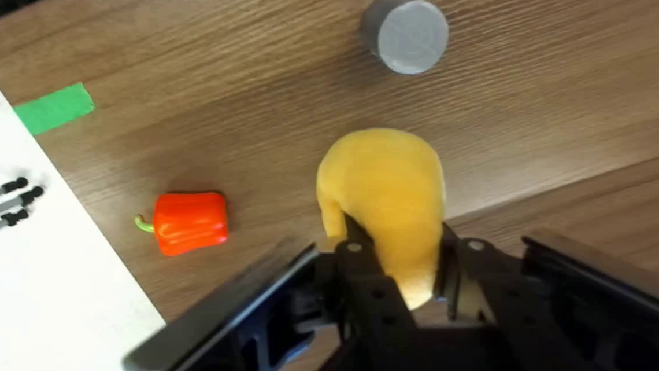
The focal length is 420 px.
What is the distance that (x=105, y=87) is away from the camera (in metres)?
0.32

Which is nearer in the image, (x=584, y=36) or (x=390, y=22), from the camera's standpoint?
(x=390, y=22)

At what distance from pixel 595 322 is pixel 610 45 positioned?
30.2 centimetres

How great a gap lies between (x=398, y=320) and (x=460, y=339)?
0.01 meters

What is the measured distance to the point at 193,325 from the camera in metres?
0.09

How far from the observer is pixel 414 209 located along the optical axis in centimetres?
14.7

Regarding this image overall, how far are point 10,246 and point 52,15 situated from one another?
1181mm

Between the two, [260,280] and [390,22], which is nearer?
[260,280]

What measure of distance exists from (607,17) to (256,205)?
1.029 ft

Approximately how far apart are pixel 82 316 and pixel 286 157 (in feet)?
4.30

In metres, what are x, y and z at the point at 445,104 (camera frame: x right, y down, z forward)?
(0.094, -0.066, 0.346)

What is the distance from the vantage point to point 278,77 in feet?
1.07

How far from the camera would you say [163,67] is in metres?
0.32

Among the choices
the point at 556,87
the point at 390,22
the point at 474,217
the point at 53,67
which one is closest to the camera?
the point at 390,22

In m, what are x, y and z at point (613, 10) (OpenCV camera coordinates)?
(0.211, -0.130, 0.322)

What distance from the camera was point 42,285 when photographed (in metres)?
1.26

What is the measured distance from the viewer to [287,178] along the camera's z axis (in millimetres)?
367

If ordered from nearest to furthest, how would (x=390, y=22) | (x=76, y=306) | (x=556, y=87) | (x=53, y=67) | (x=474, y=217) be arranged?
(x=390, y=22)
(x=53, y=67)
(x=556, y=87)
(x=474, y=217)
(x=76, y=306)

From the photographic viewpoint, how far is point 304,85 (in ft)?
1.08

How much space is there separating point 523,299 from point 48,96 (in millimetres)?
354

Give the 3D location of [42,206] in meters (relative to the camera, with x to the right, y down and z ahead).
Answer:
(-0.783, 0.058, 1.137)

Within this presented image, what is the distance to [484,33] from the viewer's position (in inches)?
12.71

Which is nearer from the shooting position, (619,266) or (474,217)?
(619,266)
